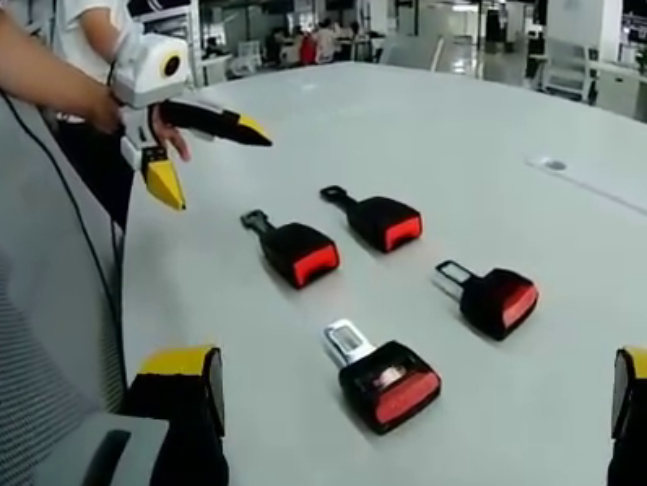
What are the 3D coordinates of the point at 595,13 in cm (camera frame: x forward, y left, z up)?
(267.4, -338.4, 300.4)

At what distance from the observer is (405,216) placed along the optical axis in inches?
13.25

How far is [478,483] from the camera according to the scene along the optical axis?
146 mm

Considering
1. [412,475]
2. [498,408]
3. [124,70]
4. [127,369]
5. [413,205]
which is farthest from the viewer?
[413,205]

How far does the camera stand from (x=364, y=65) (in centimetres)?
153.6

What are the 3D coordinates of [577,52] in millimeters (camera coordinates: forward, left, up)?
(3109, -3244, 2519)

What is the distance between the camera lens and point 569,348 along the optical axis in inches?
8.07

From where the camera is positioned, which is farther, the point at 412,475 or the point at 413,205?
the point at 413,205

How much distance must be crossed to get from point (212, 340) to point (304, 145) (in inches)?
18.29

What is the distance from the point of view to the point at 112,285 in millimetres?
342

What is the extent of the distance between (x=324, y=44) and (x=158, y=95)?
4.563m

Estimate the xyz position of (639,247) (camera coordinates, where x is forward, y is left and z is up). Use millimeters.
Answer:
(274, -358, -17)

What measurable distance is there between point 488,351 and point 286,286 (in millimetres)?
182

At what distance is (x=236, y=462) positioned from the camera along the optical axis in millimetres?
180

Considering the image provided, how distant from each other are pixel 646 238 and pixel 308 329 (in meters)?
0.407

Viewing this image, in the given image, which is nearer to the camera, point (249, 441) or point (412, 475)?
point (412, 475)

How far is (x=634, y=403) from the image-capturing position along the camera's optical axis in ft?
0.190

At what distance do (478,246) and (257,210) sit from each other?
26.4cm

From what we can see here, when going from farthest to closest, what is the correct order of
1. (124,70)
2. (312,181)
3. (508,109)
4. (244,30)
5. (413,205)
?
1. (244,30)
2. (508,109)
3. (312,181)
4. (413,205)
5. (124,70)

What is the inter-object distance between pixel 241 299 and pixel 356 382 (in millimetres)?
149

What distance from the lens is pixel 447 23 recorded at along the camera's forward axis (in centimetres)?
502.2

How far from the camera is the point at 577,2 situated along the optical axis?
2.807 metres
